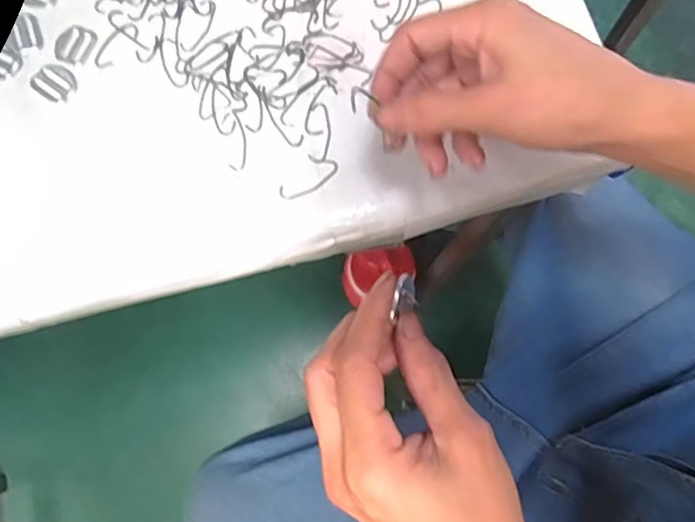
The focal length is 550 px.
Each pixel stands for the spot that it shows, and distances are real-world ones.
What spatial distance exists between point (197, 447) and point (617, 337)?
86.8cm

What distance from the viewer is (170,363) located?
1.09 meters

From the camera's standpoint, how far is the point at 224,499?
1.593 feet

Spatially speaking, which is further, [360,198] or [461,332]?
[461,332]

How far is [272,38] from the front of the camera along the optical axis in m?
0.37

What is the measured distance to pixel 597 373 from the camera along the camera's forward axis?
0.40 m

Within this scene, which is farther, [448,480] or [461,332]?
[461,332]

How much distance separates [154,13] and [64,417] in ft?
3.09

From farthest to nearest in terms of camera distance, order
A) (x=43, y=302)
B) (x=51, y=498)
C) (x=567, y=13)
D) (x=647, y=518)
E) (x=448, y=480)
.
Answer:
(x=51, y=498) > (x=567, y=13) > (x=43, y=302) > (x=647, y=518) > (x=448, y=480)

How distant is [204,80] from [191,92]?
0.038 ft

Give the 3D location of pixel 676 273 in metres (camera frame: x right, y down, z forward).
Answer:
(0.253, 0.009, 0.426)

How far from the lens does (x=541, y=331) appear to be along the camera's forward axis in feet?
1.48

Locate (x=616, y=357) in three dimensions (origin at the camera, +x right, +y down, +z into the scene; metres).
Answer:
(0.194, 0.070, 0.398)

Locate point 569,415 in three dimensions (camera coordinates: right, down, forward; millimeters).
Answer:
(156, 109, 389)

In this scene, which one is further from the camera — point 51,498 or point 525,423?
point 51,498

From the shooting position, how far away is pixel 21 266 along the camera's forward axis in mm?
342

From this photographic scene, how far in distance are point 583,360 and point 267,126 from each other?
0.28 metres

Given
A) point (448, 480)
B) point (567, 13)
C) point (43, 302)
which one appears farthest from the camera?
point (567, 13)

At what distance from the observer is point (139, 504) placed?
3.447 ft

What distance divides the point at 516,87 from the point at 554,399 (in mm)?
257

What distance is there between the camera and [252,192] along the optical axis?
0.35 metres

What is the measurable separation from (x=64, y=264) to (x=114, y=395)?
822mm

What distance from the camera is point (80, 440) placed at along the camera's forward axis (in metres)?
1.06
